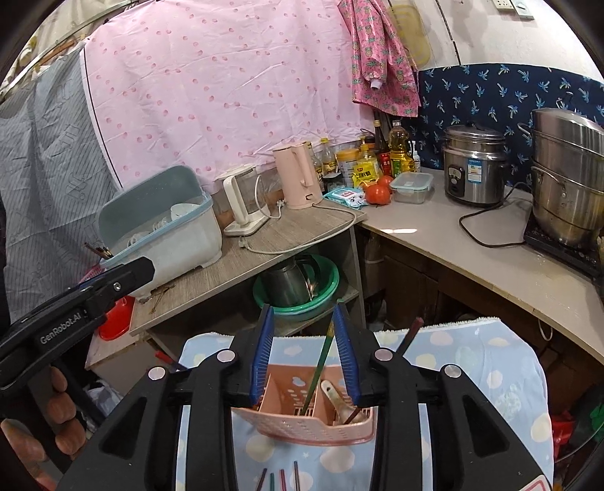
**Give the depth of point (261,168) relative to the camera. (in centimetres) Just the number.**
89.6

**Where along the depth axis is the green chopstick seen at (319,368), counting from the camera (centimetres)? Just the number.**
23.4

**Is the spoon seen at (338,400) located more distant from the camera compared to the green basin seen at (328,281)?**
no

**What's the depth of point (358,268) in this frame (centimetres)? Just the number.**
87.5

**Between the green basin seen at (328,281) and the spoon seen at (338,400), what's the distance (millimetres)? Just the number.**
654

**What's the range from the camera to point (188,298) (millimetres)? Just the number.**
570

